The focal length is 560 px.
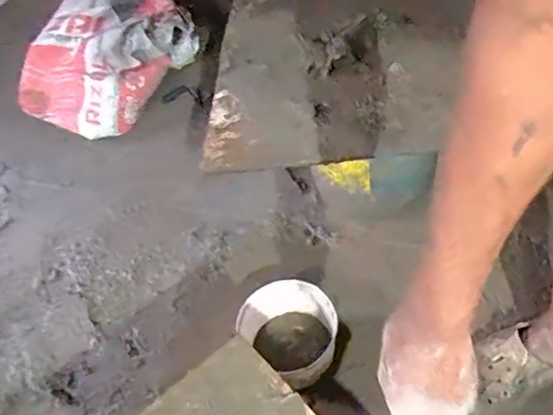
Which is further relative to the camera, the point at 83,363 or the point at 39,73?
the point at 39,73

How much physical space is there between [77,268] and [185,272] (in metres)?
0.243

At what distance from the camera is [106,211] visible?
131.2cm

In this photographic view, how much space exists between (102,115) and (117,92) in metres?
0.074

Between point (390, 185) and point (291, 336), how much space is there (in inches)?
13.46

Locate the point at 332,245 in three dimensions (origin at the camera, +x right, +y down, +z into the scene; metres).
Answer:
(0.109, 0.074, 1.077)

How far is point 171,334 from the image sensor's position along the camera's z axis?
1.066 meters

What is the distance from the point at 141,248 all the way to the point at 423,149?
688mm

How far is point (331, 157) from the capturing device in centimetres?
81.2

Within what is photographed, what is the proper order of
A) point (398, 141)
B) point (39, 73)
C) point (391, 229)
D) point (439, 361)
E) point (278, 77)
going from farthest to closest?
point (39, 73), point (391, 229), point (278, 77), point (398, 141), point (439, 361)

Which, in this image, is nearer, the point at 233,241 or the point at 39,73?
the point at 233,241

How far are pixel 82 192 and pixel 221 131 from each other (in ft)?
1.971

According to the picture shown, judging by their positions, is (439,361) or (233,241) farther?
(233,241)

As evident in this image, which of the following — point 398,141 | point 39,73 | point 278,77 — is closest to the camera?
point 398,141

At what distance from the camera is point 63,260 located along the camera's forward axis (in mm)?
1221

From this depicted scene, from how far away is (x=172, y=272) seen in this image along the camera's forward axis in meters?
1.144

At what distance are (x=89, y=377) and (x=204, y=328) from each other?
0.218 meters

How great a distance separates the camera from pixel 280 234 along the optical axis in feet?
3.818

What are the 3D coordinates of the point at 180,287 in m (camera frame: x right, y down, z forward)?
(-0.190, 0.158, 1.120)

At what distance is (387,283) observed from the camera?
1015 mm

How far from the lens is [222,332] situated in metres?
1.066

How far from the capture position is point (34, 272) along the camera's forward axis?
1215mm

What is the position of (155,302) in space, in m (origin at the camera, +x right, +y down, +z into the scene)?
(-0.232, 0.184, 1.102)
